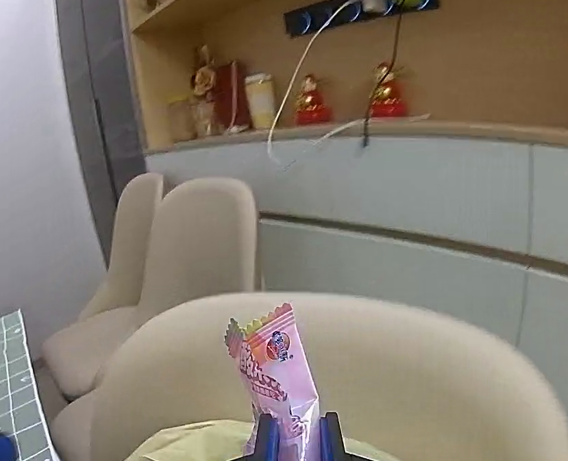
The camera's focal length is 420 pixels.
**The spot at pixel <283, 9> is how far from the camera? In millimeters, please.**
About 1176 mm

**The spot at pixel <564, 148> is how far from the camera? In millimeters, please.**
About 507 mm

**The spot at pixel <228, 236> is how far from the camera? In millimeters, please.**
About 844 mm

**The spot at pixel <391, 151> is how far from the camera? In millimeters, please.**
About 737 mm

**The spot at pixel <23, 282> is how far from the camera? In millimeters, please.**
About 1946 mm

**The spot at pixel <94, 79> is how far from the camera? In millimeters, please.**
About 1657 mm

